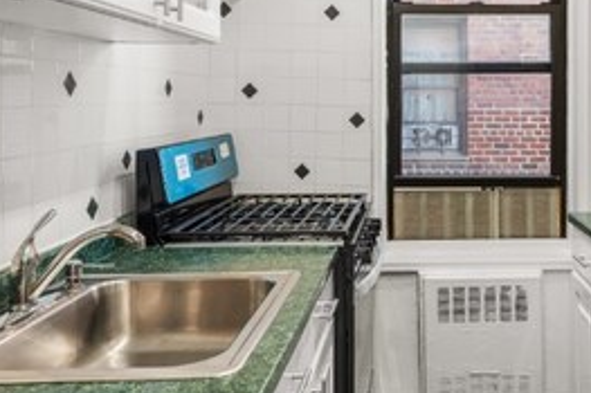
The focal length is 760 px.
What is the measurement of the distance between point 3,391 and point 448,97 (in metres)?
2.37

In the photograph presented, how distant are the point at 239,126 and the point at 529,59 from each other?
127 cm

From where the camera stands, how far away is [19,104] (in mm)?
1780

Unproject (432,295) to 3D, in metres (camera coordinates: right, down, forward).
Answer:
(0.55, 0.39, 2.98)

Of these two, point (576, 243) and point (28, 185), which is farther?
point (576, 243)

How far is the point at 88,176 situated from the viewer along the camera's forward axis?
85.2 inches

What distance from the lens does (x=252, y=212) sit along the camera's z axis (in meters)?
2.76

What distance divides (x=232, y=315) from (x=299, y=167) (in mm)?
1396

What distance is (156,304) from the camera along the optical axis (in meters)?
1.88

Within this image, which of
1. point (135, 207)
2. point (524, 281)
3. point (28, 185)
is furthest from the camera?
point (524, 281)

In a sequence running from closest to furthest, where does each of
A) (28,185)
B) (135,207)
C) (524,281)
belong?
(28,185) < (135,207) < (524,281)

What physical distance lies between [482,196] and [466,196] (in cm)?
7

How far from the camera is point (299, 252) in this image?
83.7 inches

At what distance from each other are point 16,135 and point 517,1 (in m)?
2.18

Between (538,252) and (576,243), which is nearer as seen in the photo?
(576,243)

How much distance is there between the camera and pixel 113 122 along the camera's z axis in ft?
7.59

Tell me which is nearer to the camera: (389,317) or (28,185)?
(28,185)

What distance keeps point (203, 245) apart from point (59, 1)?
1.06 m

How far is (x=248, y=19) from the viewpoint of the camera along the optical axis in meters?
3.19

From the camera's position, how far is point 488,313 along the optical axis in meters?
2.96

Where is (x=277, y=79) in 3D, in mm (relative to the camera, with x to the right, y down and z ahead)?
(-65, -492, 3195)

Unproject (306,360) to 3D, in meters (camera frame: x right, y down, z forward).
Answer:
(0.03, 0.34, 1.63)

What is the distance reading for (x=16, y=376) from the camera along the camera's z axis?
1.28 metres
